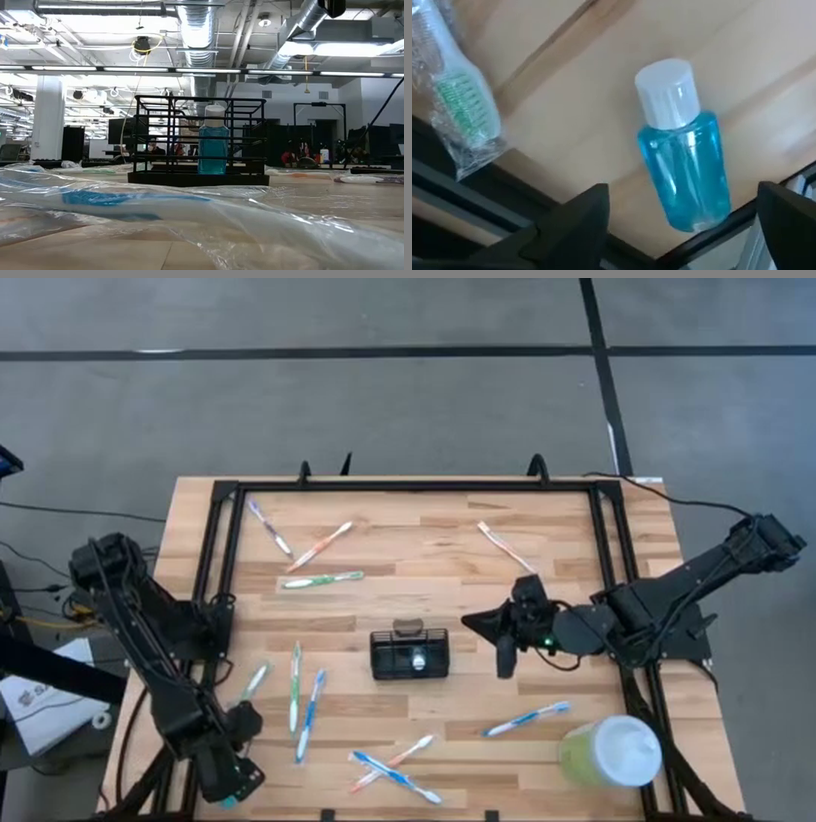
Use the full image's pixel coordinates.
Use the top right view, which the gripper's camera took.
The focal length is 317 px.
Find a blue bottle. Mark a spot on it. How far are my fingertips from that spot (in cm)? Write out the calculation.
Where the fingertips would meet: pixel (687, 194), depth: about 11.0 cm
Blue bottle: pixel (680, 161), depth: about 13.5 cm
Ahead = object depth - fingertip depth = 13.5 - 11.0 = 2.5 cm
Right of the fingertips: about -0.1 cm
Down from the fingertips: about -1.0 cm
Total distance = sqrt(ahead^2 + right^2 + down^2) = sqrt(2.5^2 + (-0.1)^2 + (-1.0)^2) = 2.7 cm
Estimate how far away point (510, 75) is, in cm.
12.4
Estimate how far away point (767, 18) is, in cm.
12.5
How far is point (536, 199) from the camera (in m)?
0.156
